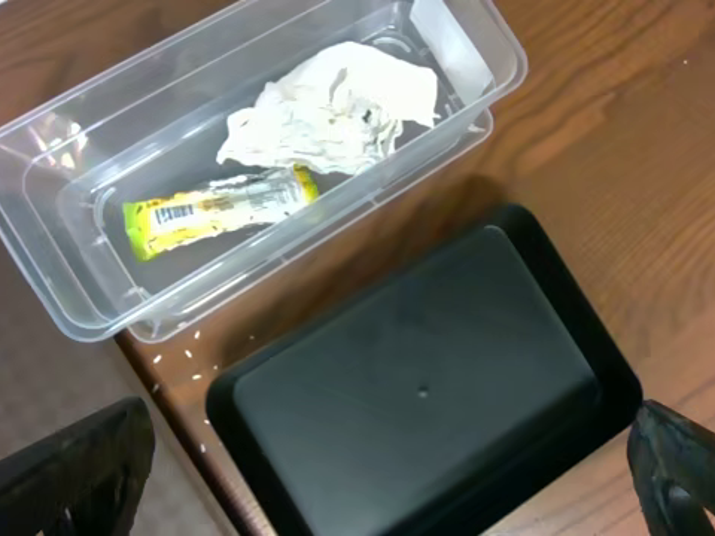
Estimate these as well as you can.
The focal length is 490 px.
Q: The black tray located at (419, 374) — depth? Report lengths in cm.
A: 37.2
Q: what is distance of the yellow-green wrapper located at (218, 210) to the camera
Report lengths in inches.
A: 13.9
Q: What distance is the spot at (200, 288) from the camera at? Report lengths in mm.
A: 340
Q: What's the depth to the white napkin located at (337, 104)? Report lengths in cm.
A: 37.2
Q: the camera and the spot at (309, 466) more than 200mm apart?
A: yes
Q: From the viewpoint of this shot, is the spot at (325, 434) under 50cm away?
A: yes
